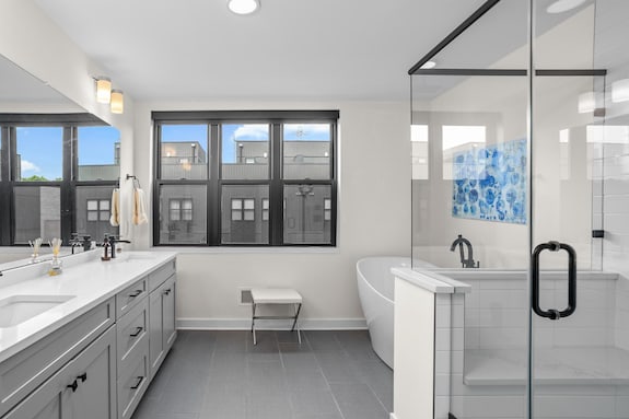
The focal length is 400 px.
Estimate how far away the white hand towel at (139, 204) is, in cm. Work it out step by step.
Edge pixels: (140, 188), (140, 225)
Actual size ≈ 36.5 cm
Apparent size = 225 - 188 = 37 px
Depth = focal length × actual size / apparent size = 400 × 36.5 / 37 = 394.6 cm
